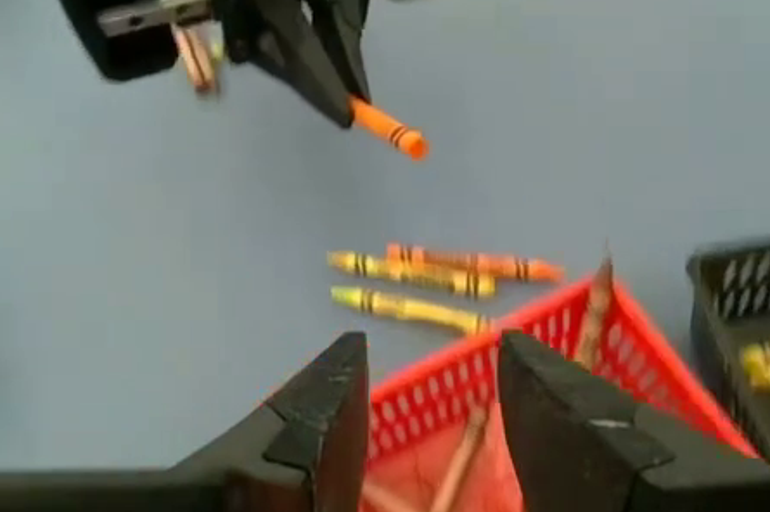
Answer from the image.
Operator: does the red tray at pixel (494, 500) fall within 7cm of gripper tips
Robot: No
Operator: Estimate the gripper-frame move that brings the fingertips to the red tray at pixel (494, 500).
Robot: Right 3.8cm / down 12.2cm / forward 9.7cm
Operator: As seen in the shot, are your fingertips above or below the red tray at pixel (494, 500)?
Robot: Above
